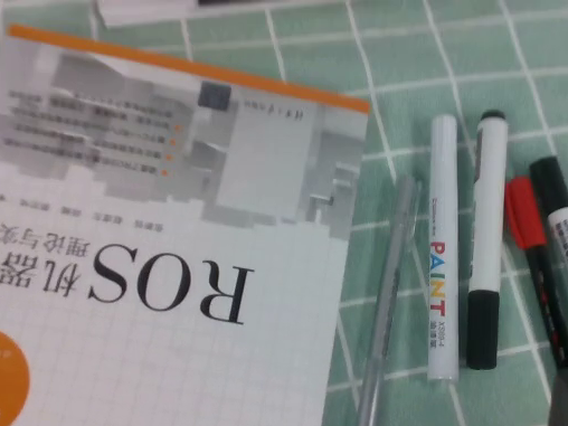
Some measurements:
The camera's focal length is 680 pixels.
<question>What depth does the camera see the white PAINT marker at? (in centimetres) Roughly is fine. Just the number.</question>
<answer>34</answer>
